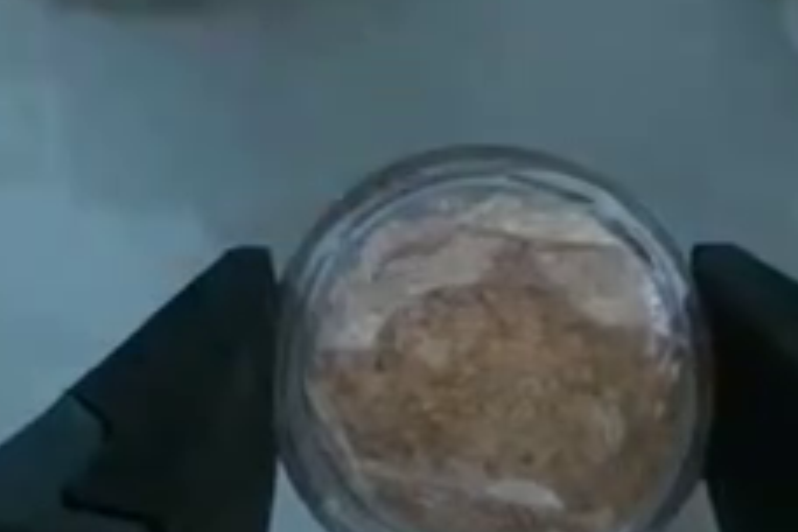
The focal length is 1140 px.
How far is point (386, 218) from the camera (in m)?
0.094
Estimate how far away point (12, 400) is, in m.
0.159
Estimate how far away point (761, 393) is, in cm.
8.6
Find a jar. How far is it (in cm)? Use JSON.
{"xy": [491, 334], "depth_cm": 9.2}
